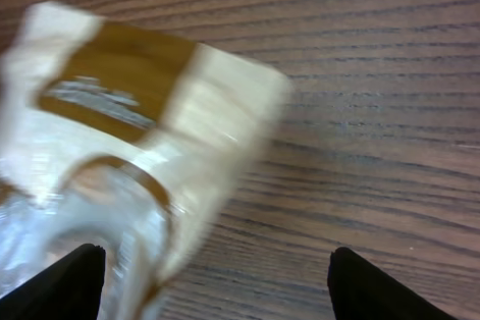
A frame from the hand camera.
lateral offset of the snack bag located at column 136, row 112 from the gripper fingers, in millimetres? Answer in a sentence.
The lateral offset of the snack bag located at column 136, row 112 from the gripper fingertips is 44 mm to the left.

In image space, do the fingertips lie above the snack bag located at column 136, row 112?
No.

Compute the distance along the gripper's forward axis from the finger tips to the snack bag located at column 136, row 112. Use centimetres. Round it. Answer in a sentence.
The along-axis distance from the fingertips to the snack bag located at column 136, row 112 works out to 10 cm.

